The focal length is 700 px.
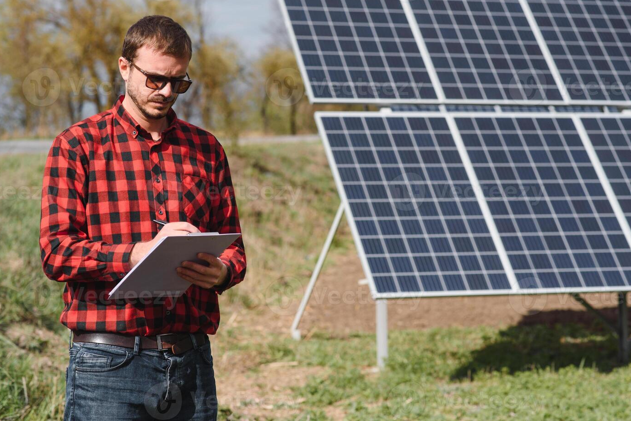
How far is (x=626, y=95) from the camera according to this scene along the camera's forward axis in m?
7.57

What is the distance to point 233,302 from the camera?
9.63m

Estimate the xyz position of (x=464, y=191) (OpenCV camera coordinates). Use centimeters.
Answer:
(136, -18, 635)

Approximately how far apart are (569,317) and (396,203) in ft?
13.9

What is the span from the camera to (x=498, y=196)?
20.8 feet

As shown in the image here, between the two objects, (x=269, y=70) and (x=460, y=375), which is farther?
(x=269, y=70)

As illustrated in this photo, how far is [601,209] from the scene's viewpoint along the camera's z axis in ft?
21.3

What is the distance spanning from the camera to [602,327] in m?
8.66

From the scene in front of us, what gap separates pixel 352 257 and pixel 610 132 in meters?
5.90

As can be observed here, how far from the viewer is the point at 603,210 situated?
255 inches

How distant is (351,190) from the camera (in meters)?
6.11

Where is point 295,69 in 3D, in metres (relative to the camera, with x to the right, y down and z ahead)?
(-0.95, -6.78, 33.43)

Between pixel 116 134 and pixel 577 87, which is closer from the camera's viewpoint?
pixel 116 134

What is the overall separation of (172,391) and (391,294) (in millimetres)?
3173

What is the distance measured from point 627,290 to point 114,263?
4869mm

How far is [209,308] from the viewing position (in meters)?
2.77

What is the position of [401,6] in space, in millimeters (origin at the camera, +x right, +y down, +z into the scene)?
(993, -2355, 8016)

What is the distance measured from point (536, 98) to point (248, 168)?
8356mm

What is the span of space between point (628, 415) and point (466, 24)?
4.55 metres

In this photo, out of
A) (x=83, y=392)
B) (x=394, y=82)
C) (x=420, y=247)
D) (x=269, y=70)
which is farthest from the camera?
(x=269, y=70)

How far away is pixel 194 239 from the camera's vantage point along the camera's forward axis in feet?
7.71

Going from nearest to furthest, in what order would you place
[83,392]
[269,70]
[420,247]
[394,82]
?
[83,392], [420,247], [394,82], [269,70]

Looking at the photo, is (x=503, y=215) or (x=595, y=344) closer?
(x=503, y=215)
